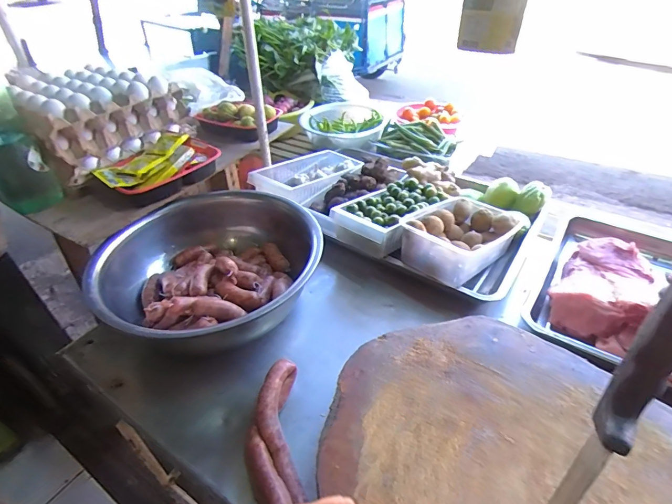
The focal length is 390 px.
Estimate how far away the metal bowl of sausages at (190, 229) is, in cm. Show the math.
Edge pixels: (95, 317), (320, 227)
Physical size ≈ 42.3 cm
Size in pixels = √((320 - 95)² + (317 - 227)²) = 242 px
Depth = focal length × physical size / size in pixels = 390 × 42.3 / 242 = 68.2 cm
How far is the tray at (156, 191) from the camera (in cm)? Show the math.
Edge pixels: (100, 199), (220, 150)
Physical size ≈ 26.3 cm
Size in pixels = √((220 - 100)² + (199 - 150)²) = 130 px
Depth = focal length × physical size / size in pixels = 390 × 26.3 / 130 = 78.9 cm
